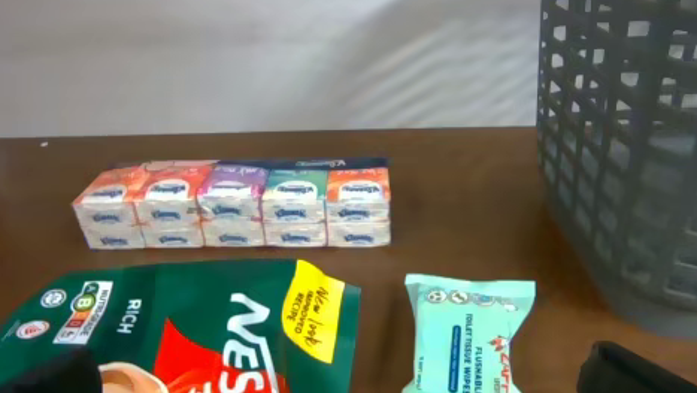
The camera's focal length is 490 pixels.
I need to know: is the point at (447, 94) over 39 cm from the camera? (Y/N) Answer: Y
I need to know: is the point at (39, 380) over 10 cm from the camera? (Y/N) Answer: N
I need to know: is the point at (470, 41) over 90 cm from the camera? (Y/N) Answer: N
I need to know: is the point at (514, 70) over 100 cm from the camera? (Y/N) Answer: N
I need to know: is the point at (99, 51) over 100 cm from the camera? (Y/N) Answer: N
